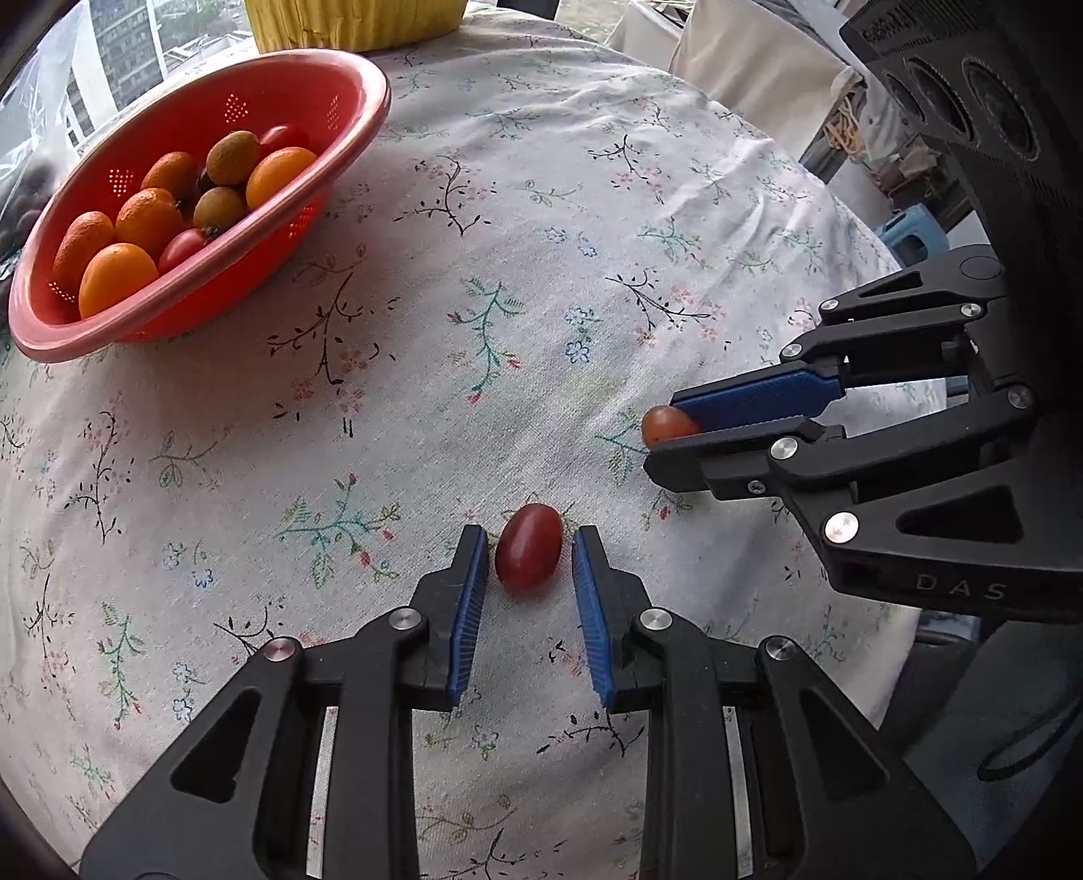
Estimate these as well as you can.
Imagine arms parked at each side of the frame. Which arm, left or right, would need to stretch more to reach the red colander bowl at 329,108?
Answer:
right
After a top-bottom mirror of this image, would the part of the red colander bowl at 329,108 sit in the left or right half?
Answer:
left
